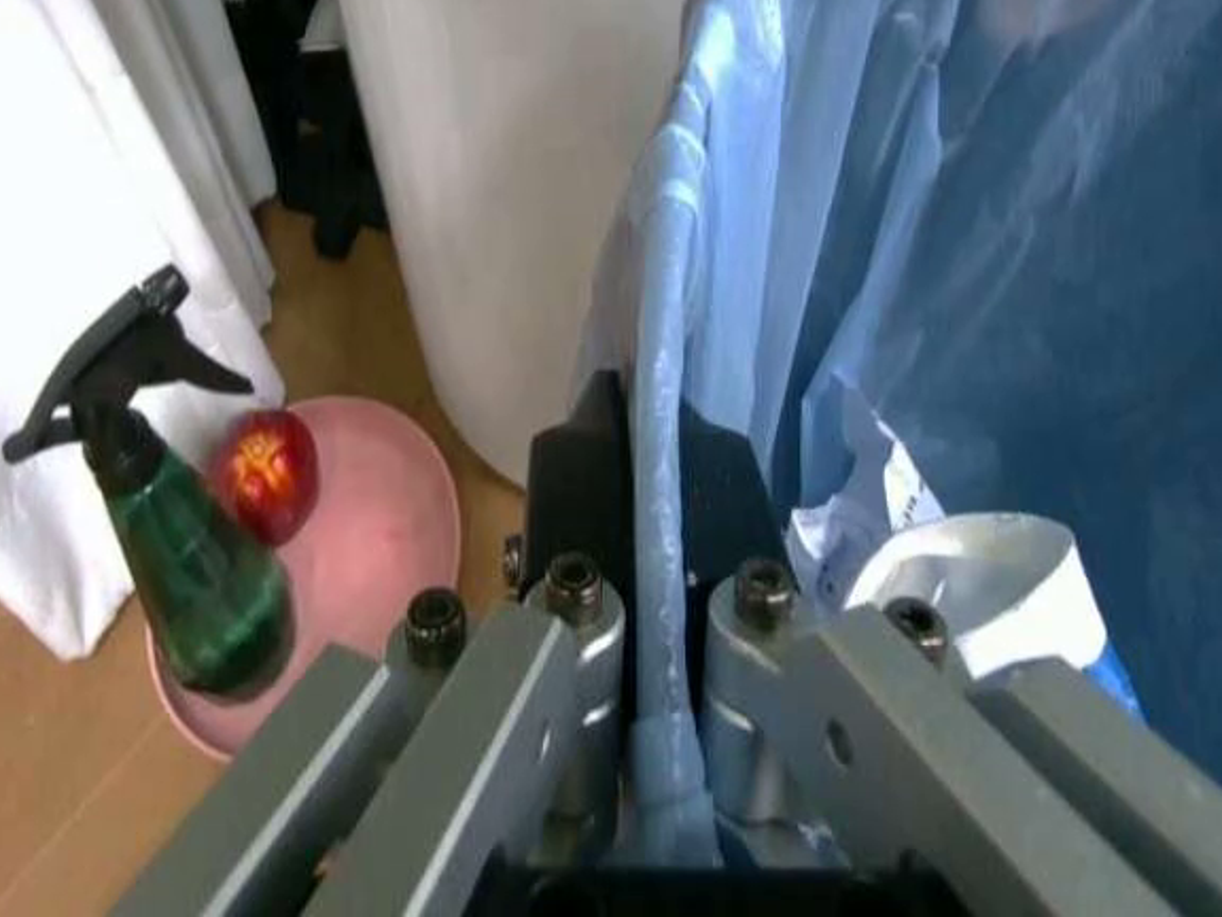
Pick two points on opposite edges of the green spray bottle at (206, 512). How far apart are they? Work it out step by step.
True size: about 19.7 cm
Edges: (75, 343), (291, 621)
Size in pixels = sqrt((291 - 75)^2 + (621 - 343)^2) = 352 px
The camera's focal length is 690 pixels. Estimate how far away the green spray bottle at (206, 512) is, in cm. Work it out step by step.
Distance from the camera = focal length * true size / size in pixels = 690 * 19.7 / 352 = 38.6 cm
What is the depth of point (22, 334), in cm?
36.0
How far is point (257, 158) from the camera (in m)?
0.62
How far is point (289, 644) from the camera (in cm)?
44.7
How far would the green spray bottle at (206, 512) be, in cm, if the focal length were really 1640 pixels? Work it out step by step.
Distance from the camera = focal length * true size / size in pixels = 1640 * 19.7 / 352 = 91.8 cm
